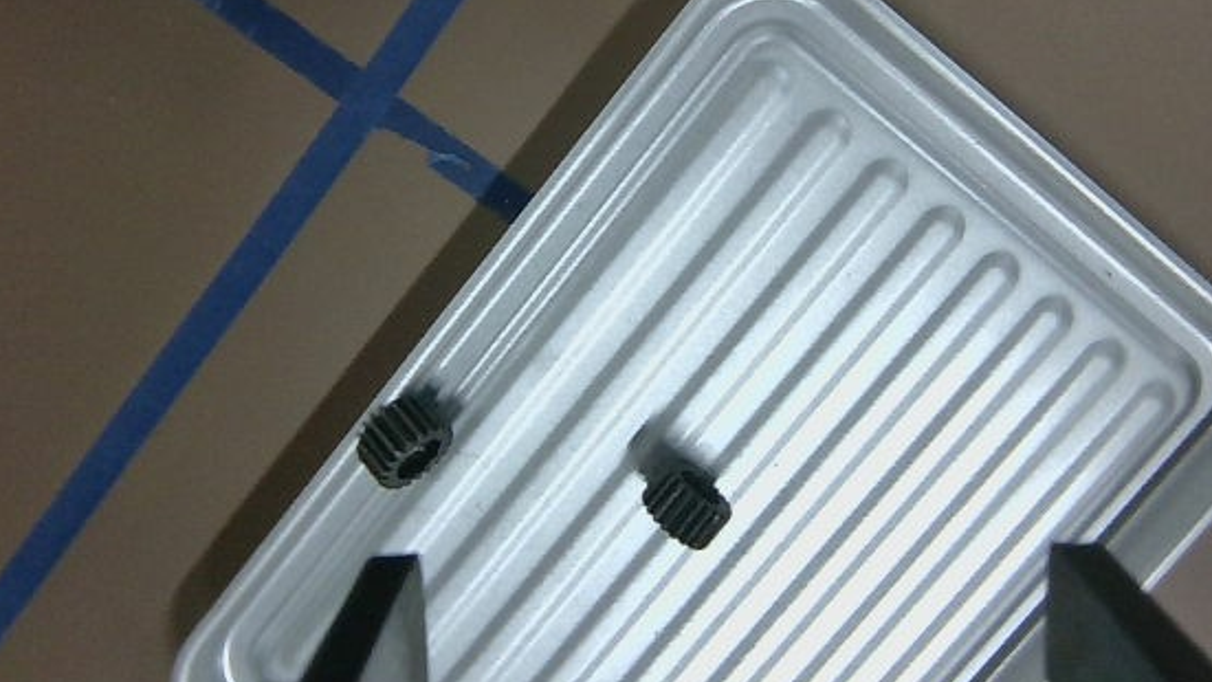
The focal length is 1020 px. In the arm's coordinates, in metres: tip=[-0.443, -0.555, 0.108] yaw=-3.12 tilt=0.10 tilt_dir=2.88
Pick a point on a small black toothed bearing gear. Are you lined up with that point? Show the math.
Small black toothed bearing gear: at (408, 434)
Spot straight below the gripper: (659, 368)
Offset right in the picture ~ -0.063 m
Offset up in the picture ~ -0.009 m
Picture right, in the arm's axes = (cos(yaw), sin(yaw)) = (cos(-3.12), sin(-3.12)) = (-1.000, -0.022)
Picture up, in the arm's axes = (-sin(yaw), cos(yaw)) = (0.022, -1.000)
Move = offset right * picture right + offset up * picture up = -0.063 * (-1.000, -0.022) + (-0.009) * (0.022, -1.000) = (0.063, 0.010) m
Goal = tip + move = (-0.443, -0.555) + (0.063, 0.010) = (-0.380, -0.545) m
Length of the move = sqrt(0.063**2 + 0.010**2) = 0.064 m
Lined up (within 0.02 m)? 0.064 >= 0.02, so no
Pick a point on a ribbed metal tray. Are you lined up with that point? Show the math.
Ribbed metal tray: at (808, 267)
Spot straight below the gripper: (659, 368)
Offset right in the picture ~ 0.039 m
Offset up in the picture ~ 0.025 m
Picture right, in the arm's axes = (cos(yaw), sin(yaw)) = (cos(-3.12), sin(-3.12)) = (-1.000, -0.022)
Picture up, in the arm's axes = (-sin(yaw), cos(yaw)) = (0.022, -1.000)
Move = offset right * picture right + offset up * picture up = 0.039 * (-1.000, -0.022) + 0.025 * (0.022, -1.000) = (-0.038, -0.026) m
Goal = tip + move = (-0.443, -0.555) + (-0.038, -0.026) = (-0.481, -0.581) m
Length of the move = sqrt((-0.038)**2 + (-0.026)**2) = 0.046 m
Lined up (within 0.02 m)? 0.046 >= 0.02, so no
